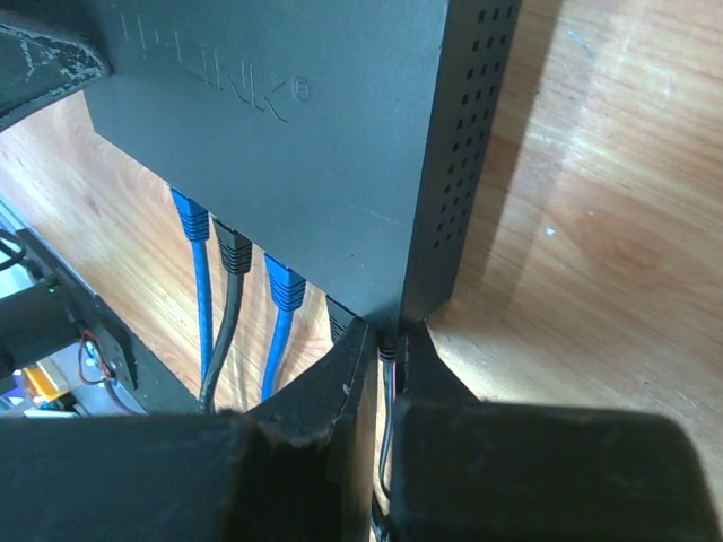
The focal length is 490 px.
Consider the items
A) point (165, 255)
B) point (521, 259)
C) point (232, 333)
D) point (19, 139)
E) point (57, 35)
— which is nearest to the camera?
point (521, 259)

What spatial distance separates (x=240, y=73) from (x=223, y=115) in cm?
1.6

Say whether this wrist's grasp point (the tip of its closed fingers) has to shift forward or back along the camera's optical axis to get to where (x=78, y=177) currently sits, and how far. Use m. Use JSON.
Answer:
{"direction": "forward", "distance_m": 0.175}

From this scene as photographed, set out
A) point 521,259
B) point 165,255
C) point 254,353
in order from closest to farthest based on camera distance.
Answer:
point 521,259 → point 254,353 → point 165,255

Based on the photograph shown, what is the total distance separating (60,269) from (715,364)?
50.8cm

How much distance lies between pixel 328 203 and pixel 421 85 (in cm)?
4.1

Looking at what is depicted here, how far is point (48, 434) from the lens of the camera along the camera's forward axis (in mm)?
35

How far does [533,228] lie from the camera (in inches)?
4.35

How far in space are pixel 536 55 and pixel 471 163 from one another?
0.026m

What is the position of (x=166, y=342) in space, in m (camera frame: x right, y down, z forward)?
(-0.136, 0.050, 0.352)

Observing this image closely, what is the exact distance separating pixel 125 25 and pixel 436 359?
135 millimetres

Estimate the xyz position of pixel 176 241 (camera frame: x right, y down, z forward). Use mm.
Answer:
(-95, -16, 260)

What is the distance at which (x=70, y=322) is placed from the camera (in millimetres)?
455

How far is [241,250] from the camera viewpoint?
0.611 ft

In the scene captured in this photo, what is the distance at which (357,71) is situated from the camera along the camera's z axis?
9.8 cm

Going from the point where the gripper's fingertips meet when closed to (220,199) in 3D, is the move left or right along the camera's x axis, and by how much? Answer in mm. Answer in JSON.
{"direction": "left", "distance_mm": 51}

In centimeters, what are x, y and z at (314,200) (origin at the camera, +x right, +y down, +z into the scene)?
(-1.2, -1.8, 12.4)

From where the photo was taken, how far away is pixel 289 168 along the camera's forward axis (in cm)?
12.5

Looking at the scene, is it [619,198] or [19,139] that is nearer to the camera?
[619,198]

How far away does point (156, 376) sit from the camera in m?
0.407

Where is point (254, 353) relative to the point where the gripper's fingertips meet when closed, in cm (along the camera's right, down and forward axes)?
(-6.1, 2.6, 10.6)

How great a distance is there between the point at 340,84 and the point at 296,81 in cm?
1.4

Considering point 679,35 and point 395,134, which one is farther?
point 395,134

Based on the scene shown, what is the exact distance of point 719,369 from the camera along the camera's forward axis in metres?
0.094

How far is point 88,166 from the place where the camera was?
0.304m

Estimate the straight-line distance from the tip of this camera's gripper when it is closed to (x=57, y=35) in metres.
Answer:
0.134

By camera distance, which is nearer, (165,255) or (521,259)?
(521,259)
